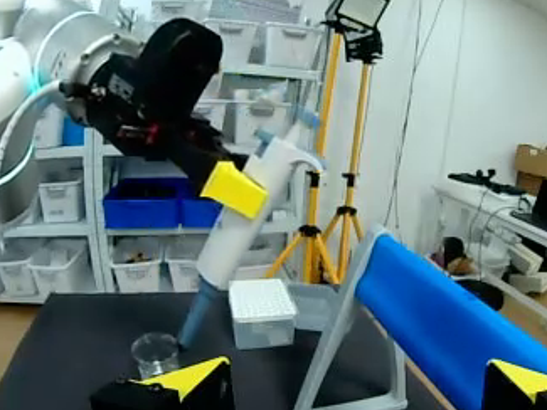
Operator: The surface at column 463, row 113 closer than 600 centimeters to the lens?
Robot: Yep
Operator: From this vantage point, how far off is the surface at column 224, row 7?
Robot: 206 centimeters
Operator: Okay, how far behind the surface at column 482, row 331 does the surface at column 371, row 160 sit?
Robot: 234 centimeters
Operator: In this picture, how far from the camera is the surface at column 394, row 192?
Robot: 261 centimeters
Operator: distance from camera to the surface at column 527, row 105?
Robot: 264 centimeters
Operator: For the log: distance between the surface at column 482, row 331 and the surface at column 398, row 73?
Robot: 256 centimeters
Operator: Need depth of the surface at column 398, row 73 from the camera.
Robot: 238 centimeters
